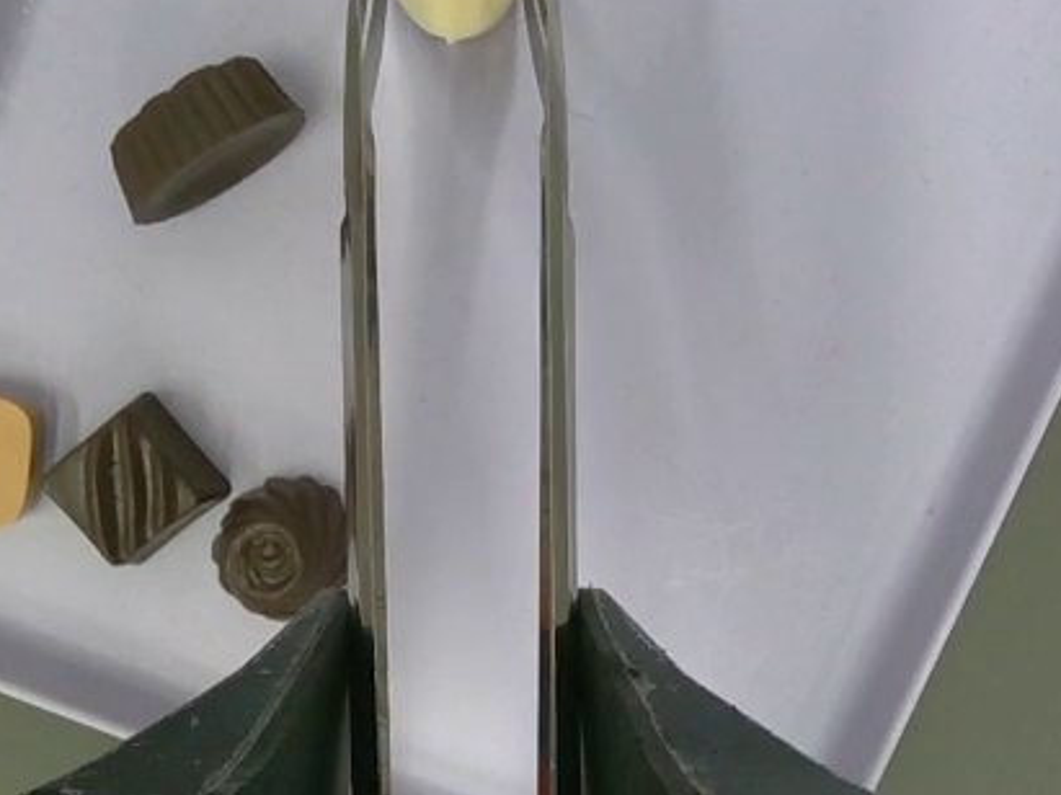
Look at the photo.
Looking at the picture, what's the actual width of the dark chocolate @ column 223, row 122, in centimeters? 2.2 cm.
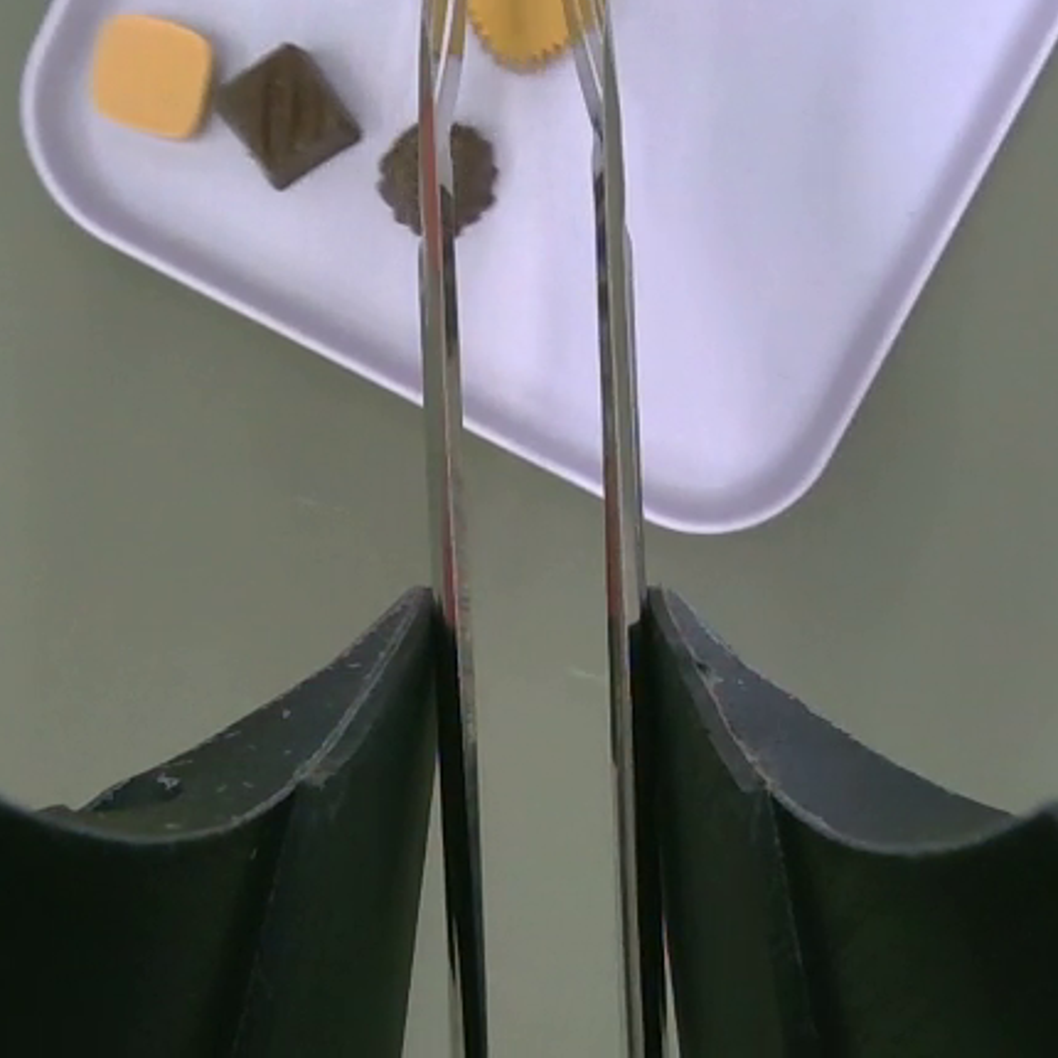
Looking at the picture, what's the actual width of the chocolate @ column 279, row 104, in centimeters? 2.4 cm.
